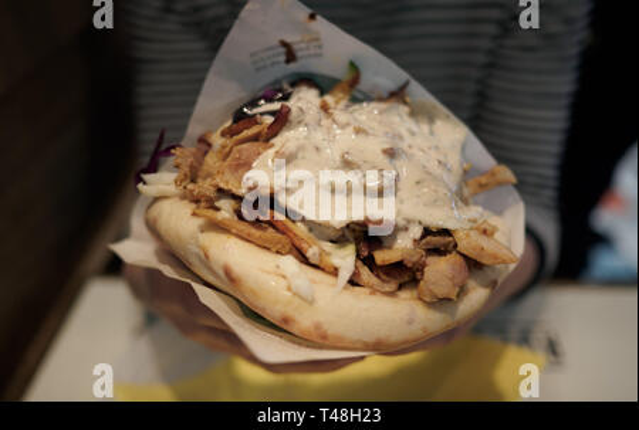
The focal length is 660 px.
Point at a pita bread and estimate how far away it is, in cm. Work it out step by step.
Position in the image: (328, 302)
Endpoints: (149, 226), (465, 320)
Size in the image = √((465 - 149)² + (320 - 226)²) = 330 px
Actual size ≈ 17.0 cm
Depth = focal length × actual size / size in the image = 660 × 17.0 / 330 = 34.0 cm
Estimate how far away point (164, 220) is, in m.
0.374
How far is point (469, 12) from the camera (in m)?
0.481
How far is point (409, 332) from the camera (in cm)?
34.4
